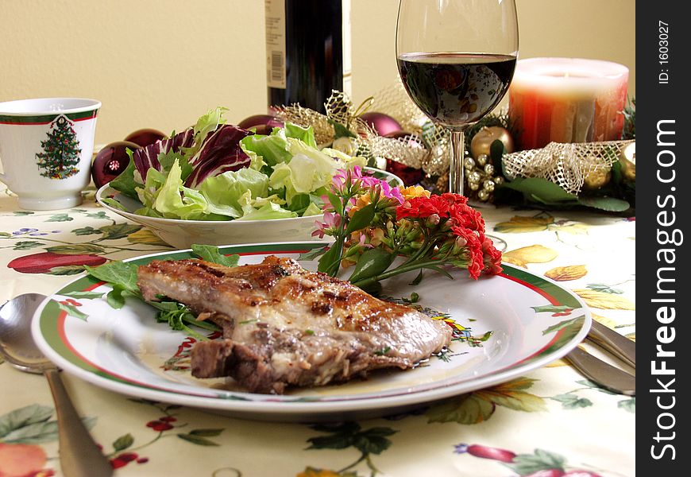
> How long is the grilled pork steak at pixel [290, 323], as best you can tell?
14.7cm.
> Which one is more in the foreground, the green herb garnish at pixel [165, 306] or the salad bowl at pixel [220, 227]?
The green herb garnish.
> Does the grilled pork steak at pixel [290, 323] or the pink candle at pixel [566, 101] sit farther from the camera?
The pink candle.
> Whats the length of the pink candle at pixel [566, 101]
9.1cm.
